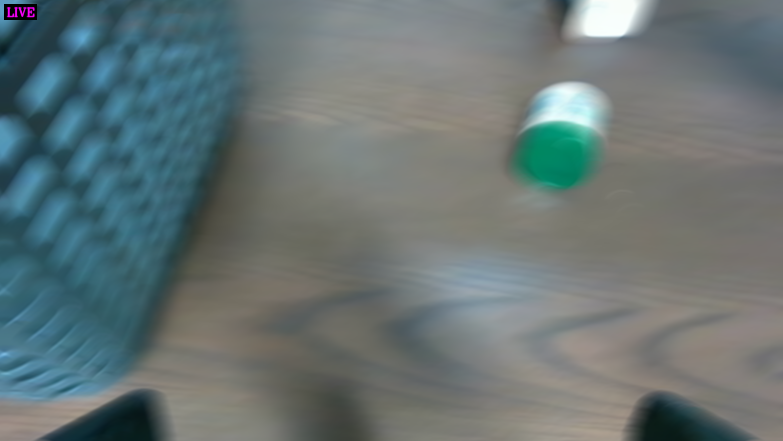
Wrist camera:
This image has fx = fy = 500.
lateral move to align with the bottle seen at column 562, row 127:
15.2 cm to the right.
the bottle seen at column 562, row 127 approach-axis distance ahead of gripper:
38.1 cm.
